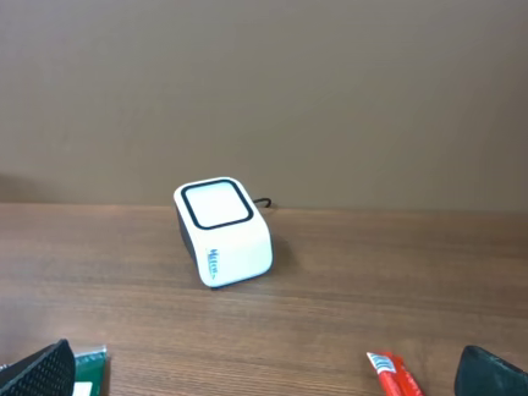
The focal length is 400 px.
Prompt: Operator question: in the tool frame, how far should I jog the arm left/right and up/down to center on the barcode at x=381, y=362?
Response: right by 3.7 inches, down by 6.5 inches

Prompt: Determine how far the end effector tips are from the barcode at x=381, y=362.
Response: 10.0 inches

